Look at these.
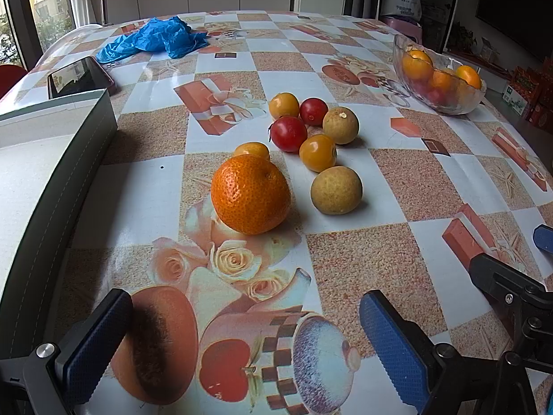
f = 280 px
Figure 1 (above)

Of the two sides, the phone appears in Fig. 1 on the left.
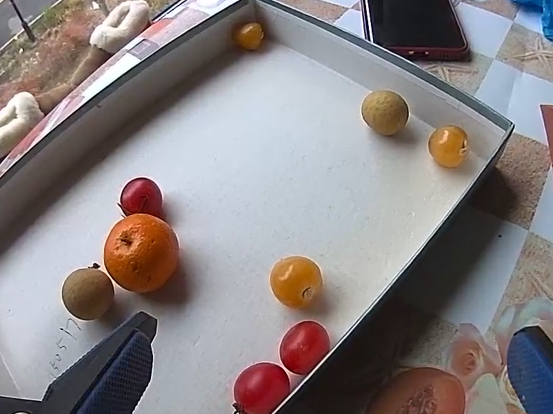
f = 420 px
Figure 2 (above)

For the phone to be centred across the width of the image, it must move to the left.
